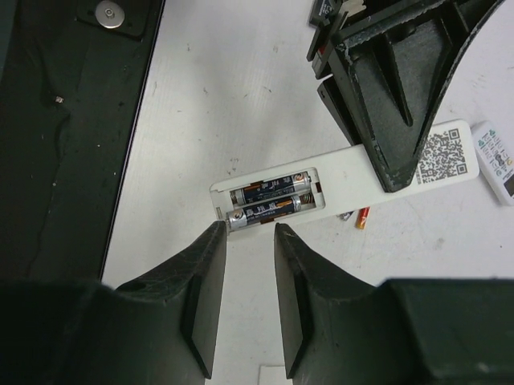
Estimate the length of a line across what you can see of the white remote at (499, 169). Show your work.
True span ≈ 13.0 cm
Opposite edges: (487, 121), (508, 205)
Span in the image = √((508 - 487)² + (205 - 121)²) = 87 px
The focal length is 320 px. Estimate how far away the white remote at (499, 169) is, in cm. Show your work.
Depth = focal length × true span / span in the image = 320 × 13.0 / 87 = 47.8 cm
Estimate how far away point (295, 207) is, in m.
0.174
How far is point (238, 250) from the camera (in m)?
0.385
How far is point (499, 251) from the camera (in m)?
0.485
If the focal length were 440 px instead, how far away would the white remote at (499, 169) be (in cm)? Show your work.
Depth = focal length × true span / span in the image = 440 × 13.0 / 87 = 65.7 cm
